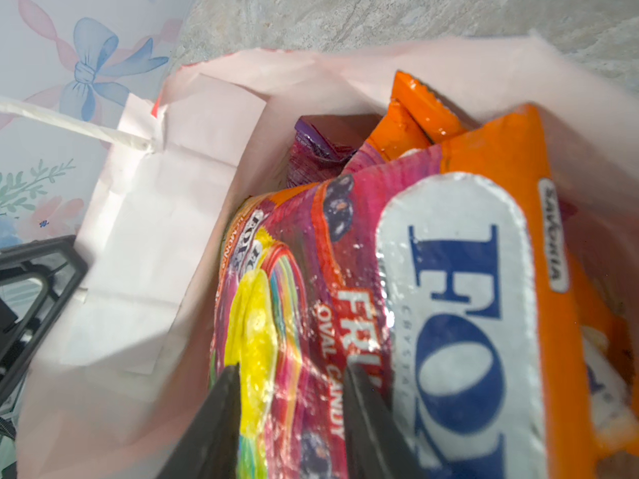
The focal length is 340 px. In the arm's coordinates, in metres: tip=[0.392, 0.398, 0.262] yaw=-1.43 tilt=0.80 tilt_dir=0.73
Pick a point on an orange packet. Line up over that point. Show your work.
Orange packet: pixel (416, 108)
Spot straight below the gripper: (288, 385)
Error right in the picture ≈ 0.036 m
Error up in the picture ≈ 0.075 m
Picture right, in the arm's axes = (cos(yaw), sin(yaw)) = (cos(-1.43), sin(-1.43)) = (0.140, -0.990)
Picture up, in the arm's axes = (-sin(yaw), cos(yaw)) = (0.990, 0.140)
Move = error right · picture right + error up · picture up = 0.036 · (0.140, -0.990) + 0.075 · (0.990, 0.140) = (0.079, -0.025) m
Target = tip + move = (0.392, 0.398) + (0.079, -0.025) = (0.471, 0.373) m
Length of the move = √(0.079² + (-0.025)²) = 0.083 m
Lined up before moving (within 0.02 m)? 0.083 ≥ 0.02, so no
